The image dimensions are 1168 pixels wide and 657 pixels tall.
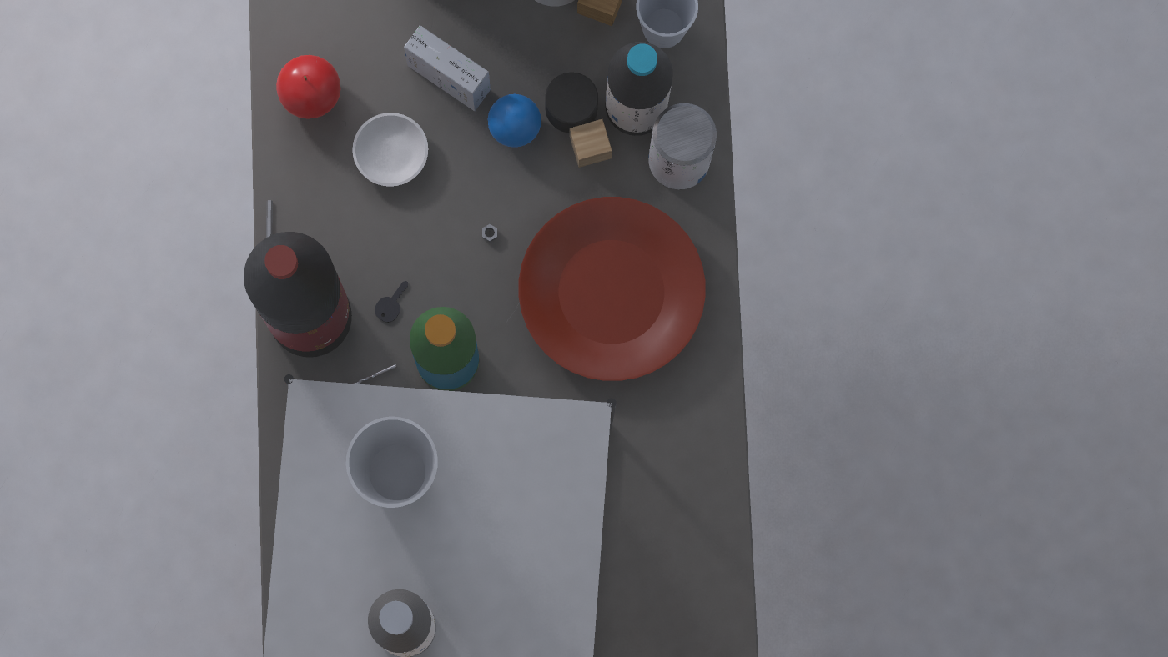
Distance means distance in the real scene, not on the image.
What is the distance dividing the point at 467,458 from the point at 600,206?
1.161 ft

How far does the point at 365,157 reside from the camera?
281.0 centimetres

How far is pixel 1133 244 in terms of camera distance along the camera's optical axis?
11.866 feet

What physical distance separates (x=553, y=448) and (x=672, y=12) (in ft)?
1.773

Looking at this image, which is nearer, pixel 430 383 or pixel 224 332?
pixel 430 383

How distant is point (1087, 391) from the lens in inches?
141.03

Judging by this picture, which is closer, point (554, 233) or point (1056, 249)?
point (554, 233)

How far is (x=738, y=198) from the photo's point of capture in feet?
11.878

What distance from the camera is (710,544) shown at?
108.39 inches

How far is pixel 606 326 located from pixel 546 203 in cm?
14.8

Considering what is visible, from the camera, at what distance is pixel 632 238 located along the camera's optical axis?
9.186 ft

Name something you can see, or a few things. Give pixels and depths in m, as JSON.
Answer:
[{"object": "cylinder", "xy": [571, 101], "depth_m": 2.785}, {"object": "cup", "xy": [391, 462], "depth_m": 2.580}]

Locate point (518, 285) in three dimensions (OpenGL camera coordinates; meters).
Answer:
(-0.069, 0.045, -2.771)

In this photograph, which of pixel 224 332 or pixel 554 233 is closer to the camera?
pixel 554 233

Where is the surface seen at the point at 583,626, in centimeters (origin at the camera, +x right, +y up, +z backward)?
(0.0, -29.0, -255.9)

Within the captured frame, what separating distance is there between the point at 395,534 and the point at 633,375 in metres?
0.336

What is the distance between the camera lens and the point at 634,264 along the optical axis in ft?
9.177

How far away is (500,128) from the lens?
2774 mm
